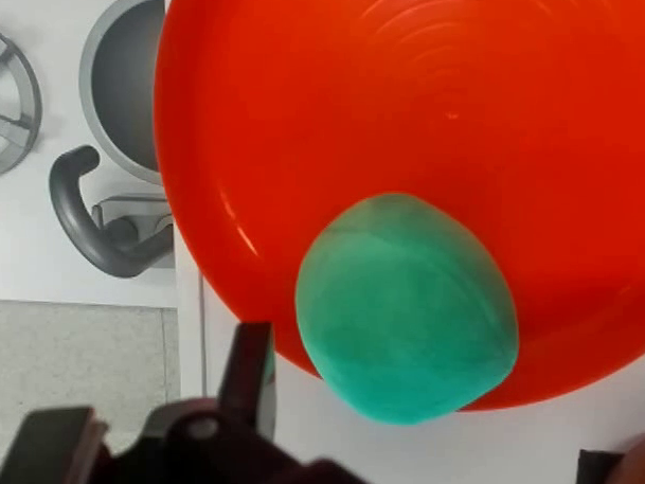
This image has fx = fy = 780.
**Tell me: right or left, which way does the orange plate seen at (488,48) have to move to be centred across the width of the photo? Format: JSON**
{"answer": "left"}

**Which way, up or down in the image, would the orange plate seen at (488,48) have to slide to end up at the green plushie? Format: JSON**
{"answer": "down"}

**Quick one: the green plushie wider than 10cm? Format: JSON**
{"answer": false}

